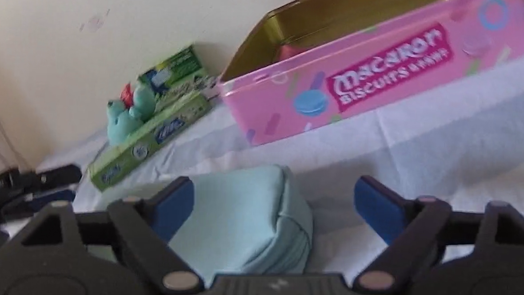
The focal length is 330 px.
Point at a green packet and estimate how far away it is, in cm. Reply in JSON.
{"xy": [115, 163], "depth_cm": 38.6}
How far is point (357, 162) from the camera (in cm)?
22.6
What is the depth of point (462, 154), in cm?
18.3
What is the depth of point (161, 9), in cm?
55.7
